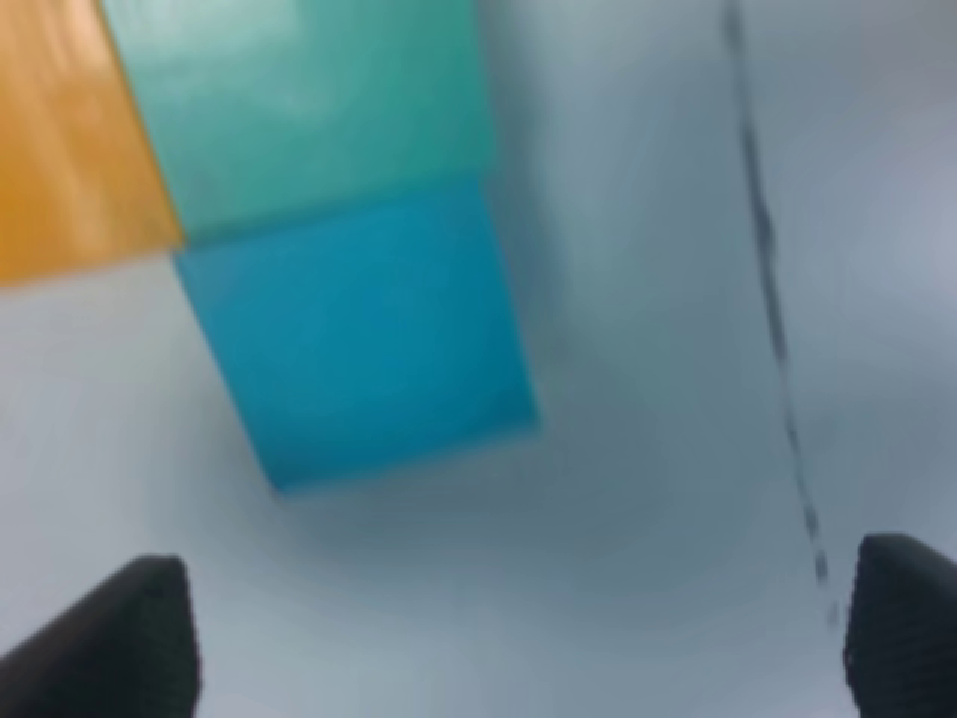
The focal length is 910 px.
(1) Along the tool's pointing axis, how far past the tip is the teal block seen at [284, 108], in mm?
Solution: For the fingertips to be even with the teal block seen at [284, 108], the arm must advance 15 mm.
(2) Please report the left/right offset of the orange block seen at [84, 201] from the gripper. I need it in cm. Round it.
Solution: In the left-right direction, the orange block seen at [84, 201] is displaced from the claw by 5 cm to the left.
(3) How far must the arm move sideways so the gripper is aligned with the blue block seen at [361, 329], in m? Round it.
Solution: The left-right offset of the blue block seen at [361, 329] with respect to the end effector is 0.02 m to the left.
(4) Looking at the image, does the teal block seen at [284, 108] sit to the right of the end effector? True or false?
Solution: false
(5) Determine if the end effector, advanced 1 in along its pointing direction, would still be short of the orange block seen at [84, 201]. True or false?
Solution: false
